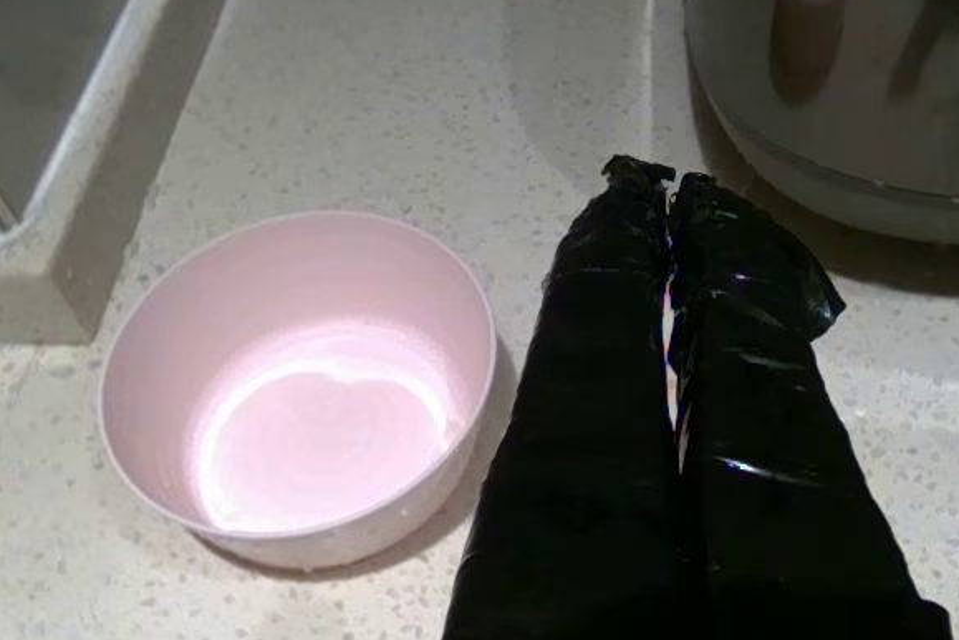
estimated width of the pale pink bowl: 11.6 centimeters
distance camera to the pale pink bowl: 36.8 centimeters
